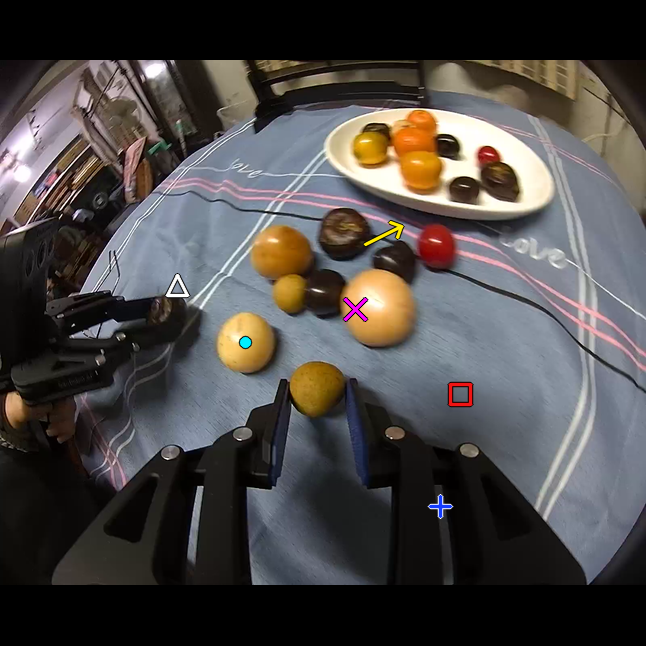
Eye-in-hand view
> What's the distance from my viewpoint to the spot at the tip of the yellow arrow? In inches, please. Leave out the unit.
7.3
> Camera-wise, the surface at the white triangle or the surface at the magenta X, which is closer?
surface at the magenta X
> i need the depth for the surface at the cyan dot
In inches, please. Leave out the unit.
5.6
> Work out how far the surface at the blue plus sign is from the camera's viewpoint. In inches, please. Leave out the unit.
3.7
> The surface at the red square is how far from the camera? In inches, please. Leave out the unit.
4.8
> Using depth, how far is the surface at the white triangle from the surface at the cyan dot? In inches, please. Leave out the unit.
5.6
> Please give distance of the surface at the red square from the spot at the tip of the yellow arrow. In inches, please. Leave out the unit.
5.4
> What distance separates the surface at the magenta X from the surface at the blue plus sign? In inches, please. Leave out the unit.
4.9
